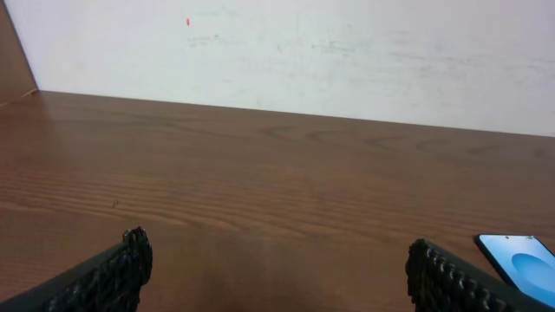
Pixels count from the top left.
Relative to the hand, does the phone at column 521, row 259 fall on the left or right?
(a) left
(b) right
b

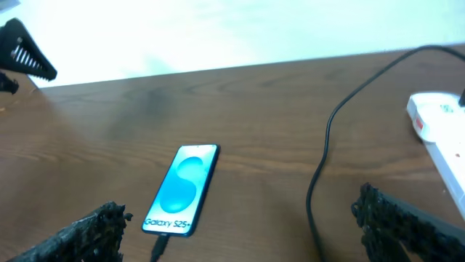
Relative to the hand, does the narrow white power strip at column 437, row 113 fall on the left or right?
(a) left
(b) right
b

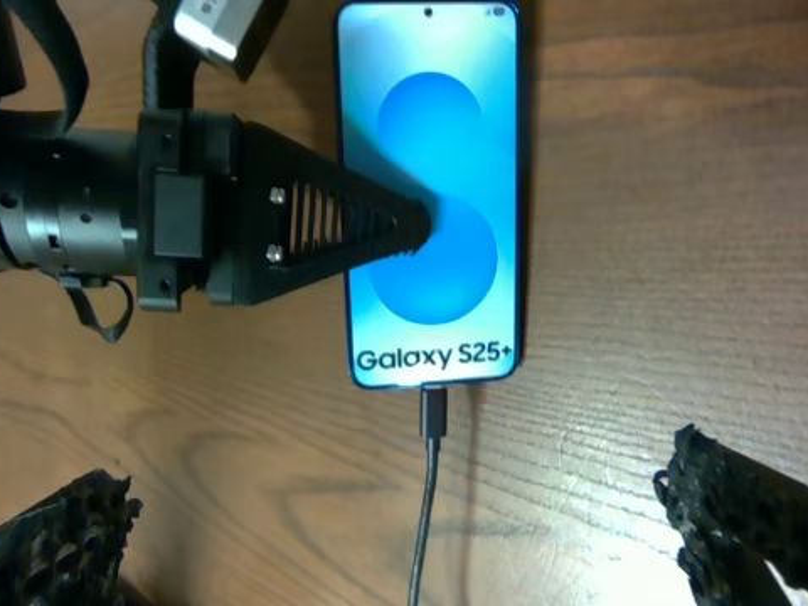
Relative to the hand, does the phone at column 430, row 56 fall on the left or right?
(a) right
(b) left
a

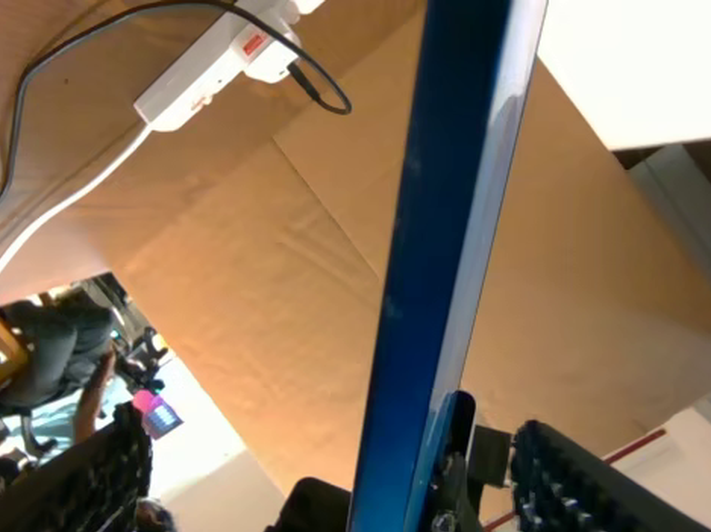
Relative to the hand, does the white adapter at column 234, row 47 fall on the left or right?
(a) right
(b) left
b

